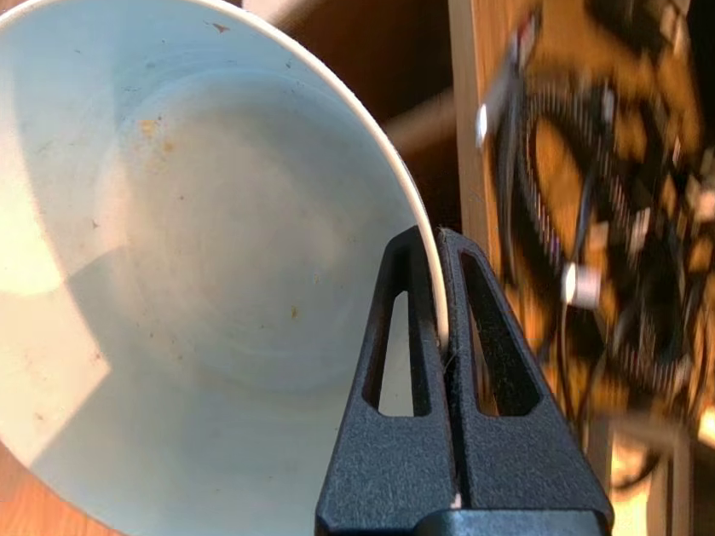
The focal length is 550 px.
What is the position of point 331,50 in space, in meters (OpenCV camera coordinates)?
(-0.025, -0.219, 0.552)

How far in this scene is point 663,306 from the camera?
37.4 cm

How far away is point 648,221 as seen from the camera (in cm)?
39.1

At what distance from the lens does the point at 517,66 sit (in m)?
0.34

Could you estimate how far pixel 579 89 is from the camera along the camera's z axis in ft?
1.25

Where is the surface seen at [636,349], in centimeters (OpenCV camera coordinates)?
(17.8, 5.2, 33.8)

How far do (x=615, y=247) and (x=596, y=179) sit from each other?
4.8cm

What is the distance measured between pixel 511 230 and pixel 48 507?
1.579ft

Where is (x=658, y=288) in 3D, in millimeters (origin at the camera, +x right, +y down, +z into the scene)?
(214, 15, 375)

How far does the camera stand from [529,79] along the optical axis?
34.3 cm

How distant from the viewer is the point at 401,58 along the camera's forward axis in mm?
538

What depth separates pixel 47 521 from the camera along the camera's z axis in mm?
502

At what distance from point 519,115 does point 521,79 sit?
30mm

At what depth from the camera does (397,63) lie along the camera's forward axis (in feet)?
1.79

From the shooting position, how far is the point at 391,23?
1.636 feet
